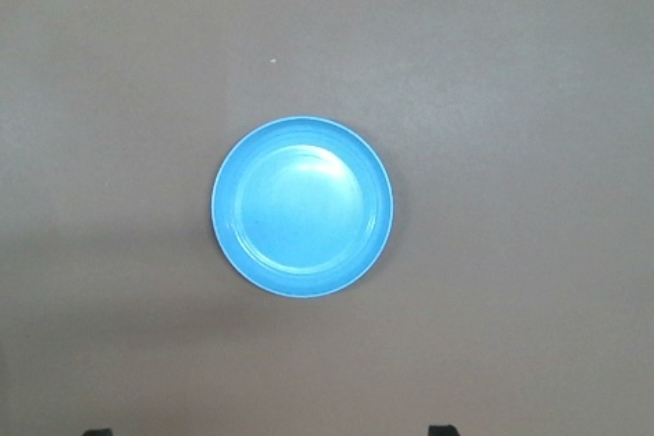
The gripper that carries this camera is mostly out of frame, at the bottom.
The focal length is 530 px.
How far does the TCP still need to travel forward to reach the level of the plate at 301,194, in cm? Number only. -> 43.9
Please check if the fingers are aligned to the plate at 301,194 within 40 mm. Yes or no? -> no
